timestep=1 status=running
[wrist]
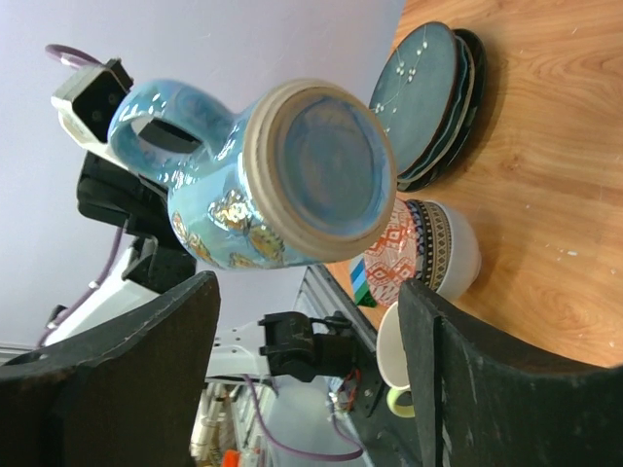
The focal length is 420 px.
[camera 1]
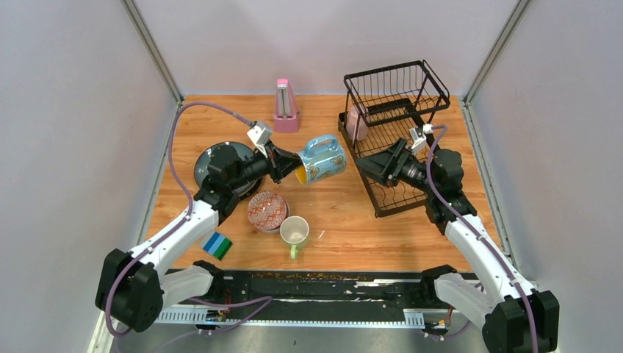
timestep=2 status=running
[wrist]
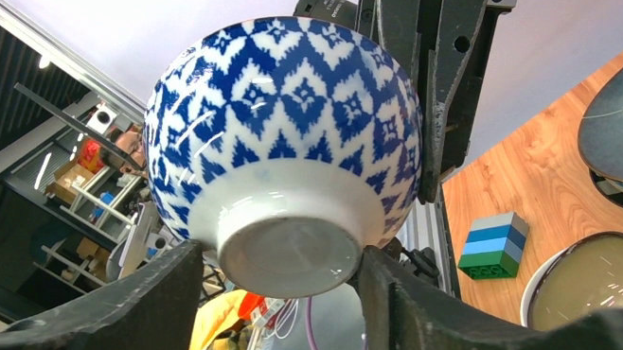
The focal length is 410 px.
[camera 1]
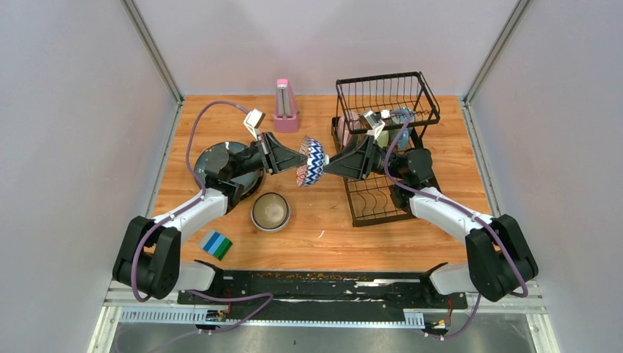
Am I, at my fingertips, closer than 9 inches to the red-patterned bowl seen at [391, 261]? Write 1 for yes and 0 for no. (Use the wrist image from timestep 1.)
0

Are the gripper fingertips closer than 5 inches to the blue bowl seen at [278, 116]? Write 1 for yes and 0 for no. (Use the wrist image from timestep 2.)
1

